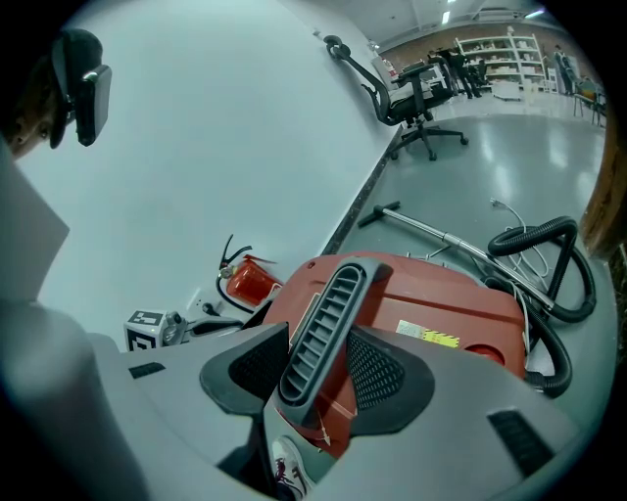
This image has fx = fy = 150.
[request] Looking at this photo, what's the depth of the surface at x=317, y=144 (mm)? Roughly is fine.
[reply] 658
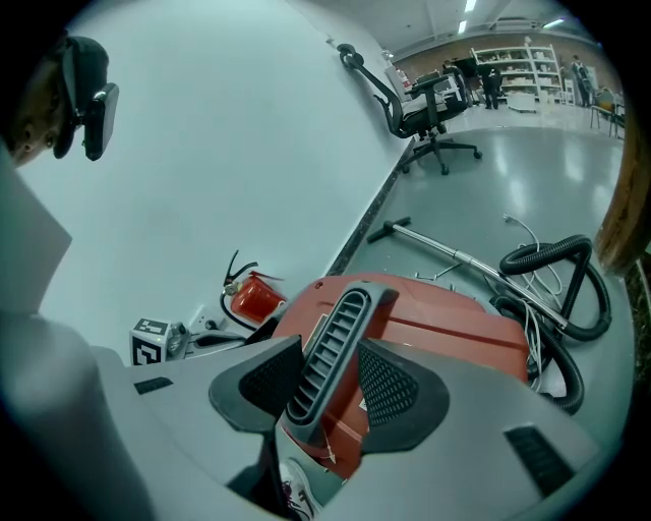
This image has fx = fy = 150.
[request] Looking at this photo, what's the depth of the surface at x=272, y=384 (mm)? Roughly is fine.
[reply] 75
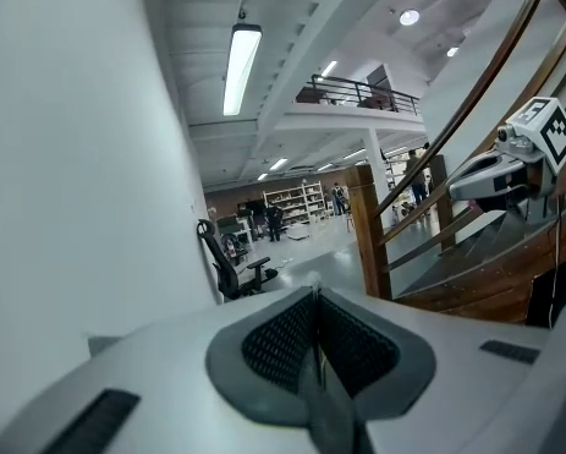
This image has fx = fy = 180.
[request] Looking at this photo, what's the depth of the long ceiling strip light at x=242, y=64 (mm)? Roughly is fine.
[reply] 1054
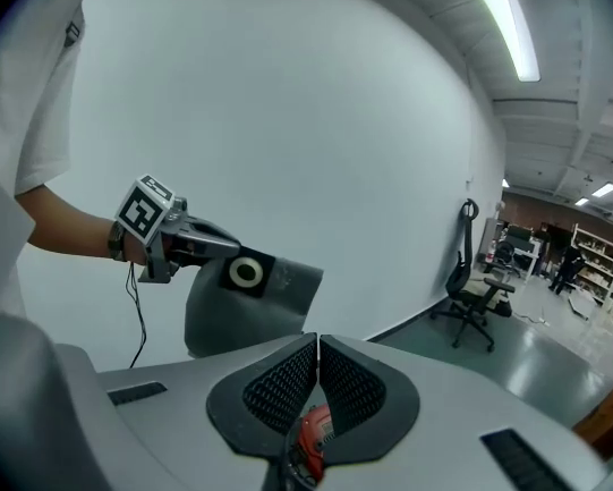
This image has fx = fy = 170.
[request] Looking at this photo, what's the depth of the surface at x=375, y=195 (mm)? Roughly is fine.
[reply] 716
